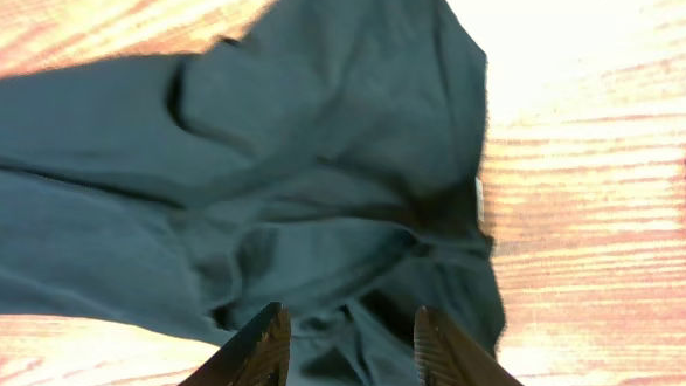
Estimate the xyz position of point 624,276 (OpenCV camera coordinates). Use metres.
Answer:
(0.169, 0.050, 0.223)

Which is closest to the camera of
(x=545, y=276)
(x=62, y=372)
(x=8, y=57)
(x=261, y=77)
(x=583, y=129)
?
(x=583, y=129)

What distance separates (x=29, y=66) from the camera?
0.303m

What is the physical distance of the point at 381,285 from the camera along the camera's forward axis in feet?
0.860

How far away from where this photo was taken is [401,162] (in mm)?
246

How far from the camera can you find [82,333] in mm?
344

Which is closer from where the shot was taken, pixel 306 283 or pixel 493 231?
pixel 493 231

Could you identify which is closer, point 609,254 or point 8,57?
point 609,254

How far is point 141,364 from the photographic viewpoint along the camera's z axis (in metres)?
0.333

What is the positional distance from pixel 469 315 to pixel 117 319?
288 mm

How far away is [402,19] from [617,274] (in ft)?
0.661

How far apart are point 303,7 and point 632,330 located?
28.6 centimetres

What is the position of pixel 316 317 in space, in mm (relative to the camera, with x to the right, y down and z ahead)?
(-19, 89, 273)

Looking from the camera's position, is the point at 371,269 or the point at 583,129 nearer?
the point at 583,129

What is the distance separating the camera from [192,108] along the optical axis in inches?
10.77

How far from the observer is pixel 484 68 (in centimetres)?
21.9

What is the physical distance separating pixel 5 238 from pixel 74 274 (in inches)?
2.89

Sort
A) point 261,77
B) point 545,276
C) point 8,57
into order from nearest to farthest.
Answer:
point 545,276
point 261,77
point 8,57

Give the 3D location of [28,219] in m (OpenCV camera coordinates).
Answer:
(-0.272, 0.023, 0.331)

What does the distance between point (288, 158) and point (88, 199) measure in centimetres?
17.4

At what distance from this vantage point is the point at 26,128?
31.1cm

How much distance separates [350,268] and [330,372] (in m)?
0.081

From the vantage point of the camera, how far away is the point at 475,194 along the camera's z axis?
0.779 ft
